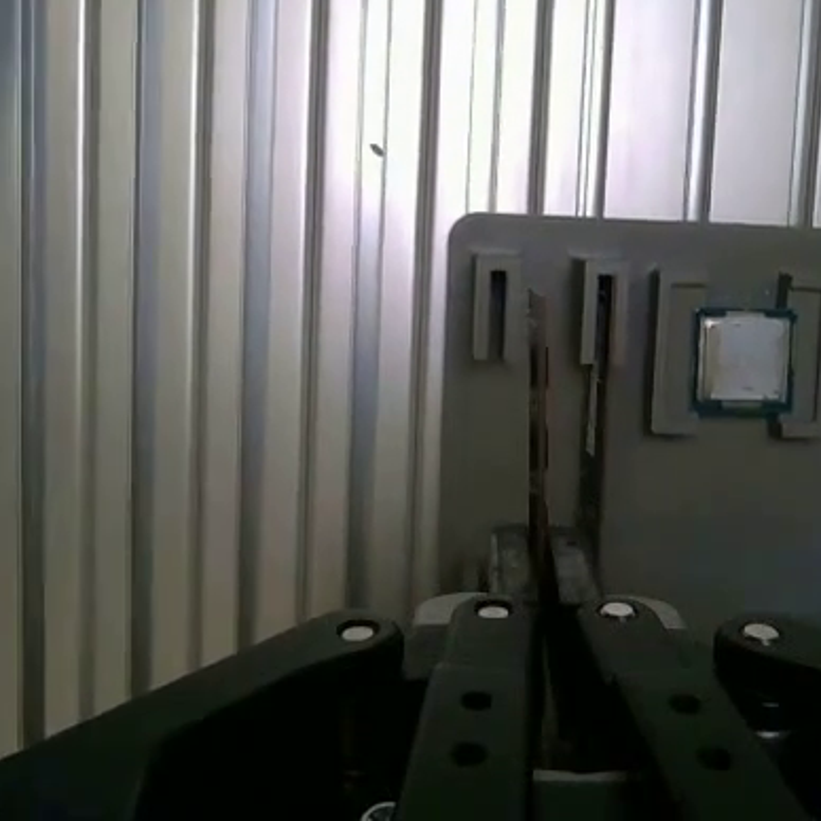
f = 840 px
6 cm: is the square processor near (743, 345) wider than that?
nope
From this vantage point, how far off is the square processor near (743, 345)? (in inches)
11
